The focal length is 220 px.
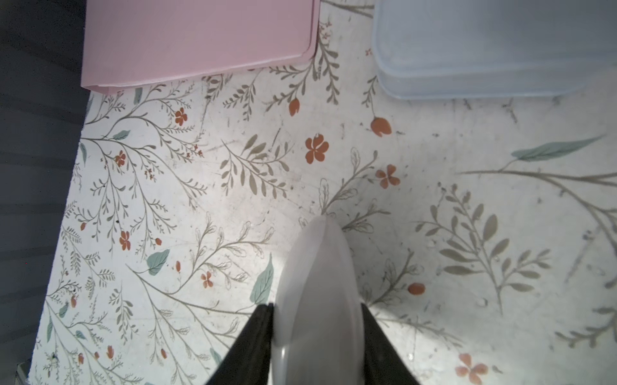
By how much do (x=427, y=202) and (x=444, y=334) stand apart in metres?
0.06

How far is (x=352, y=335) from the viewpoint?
0.07 metres

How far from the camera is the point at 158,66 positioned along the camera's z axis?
185mm

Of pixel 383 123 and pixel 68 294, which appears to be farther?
pixel 68 294

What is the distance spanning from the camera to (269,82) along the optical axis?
0.15 meters

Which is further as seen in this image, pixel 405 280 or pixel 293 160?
pixel 293 160

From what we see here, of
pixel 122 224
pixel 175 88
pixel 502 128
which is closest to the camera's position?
pixel 502 128

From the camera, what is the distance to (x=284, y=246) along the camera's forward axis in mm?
141

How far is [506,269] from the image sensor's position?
0.317 feet

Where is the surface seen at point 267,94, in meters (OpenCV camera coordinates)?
(-0.028, -0.064, 0.150)

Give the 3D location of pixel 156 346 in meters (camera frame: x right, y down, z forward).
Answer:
(-0.131, 0.125, 0.186)

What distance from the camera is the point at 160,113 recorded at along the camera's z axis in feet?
0.64

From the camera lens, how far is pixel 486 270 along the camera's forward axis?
10.0 cm

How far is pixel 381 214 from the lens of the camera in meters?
0.12

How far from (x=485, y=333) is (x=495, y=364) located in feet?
0.04

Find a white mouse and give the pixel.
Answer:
(317, 266)

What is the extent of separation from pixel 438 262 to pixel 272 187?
10.3cm

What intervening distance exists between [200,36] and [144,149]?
10.9cm
